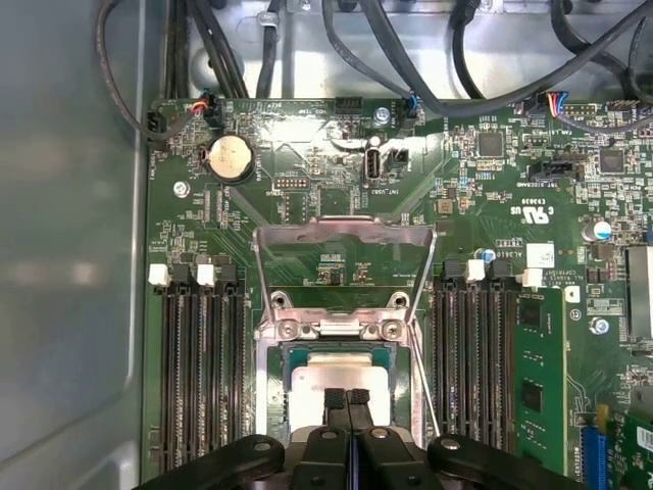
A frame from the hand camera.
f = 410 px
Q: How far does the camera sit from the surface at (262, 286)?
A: 0.184m
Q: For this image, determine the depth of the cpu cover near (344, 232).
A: 0.185m
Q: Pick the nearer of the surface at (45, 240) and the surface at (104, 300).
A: the surface at (45, 240)
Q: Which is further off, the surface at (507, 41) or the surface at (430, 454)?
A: the surface at (507, 41)
